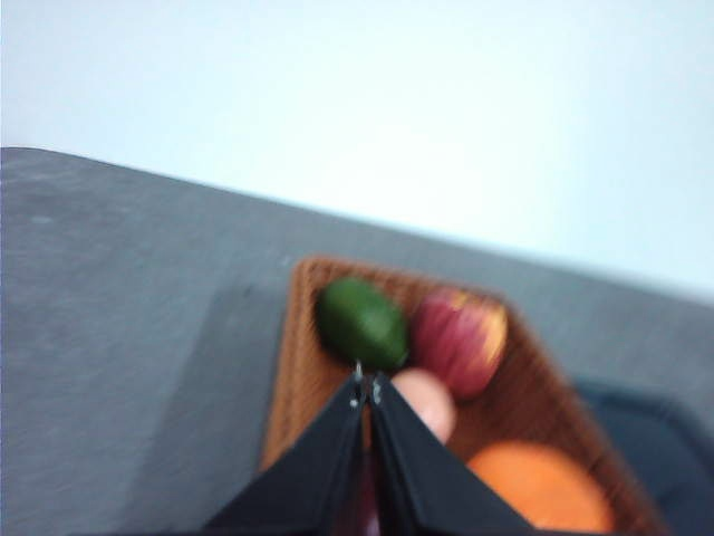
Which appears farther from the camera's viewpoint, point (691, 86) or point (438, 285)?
point (691, 86)

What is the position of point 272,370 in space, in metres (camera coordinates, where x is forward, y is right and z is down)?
(0.376, -0.073, 0.076)

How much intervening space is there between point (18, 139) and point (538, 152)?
691 mm

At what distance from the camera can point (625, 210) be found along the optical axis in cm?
78.4

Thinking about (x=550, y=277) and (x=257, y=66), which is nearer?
(x=257, y=66)

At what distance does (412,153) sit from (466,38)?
0.519ft

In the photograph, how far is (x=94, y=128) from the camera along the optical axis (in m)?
0.649

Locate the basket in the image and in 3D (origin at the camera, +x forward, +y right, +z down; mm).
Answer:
[295,369], at (279, -42, 56)

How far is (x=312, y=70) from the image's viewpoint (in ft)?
2.106

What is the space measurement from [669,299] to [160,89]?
31.90 inches

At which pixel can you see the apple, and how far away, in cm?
(461,337), 35.8 cm

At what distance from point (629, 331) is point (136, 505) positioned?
0.591 meters

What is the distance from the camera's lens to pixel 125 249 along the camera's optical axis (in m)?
0.477

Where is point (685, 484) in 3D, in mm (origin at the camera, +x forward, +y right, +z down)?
(385, 238, 165)

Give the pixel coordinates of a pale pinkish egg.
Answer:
(430, 402)

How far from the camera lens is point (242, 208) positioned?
0.660 metres

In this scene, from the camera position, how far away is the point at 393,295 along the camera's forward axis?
440 millimetres

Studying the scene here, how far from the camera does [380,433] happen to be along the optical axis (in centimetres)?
9.8

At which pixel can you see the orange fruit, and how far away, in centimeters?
(541, 491), 23.7 centimeters

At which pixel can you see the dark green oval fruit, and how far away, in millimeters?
[362,323], 369 millimeters

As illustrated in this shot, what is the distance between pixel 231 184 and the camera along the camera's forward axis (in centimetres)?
70.0

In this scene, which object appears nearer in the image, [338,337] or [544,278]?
[338,337]
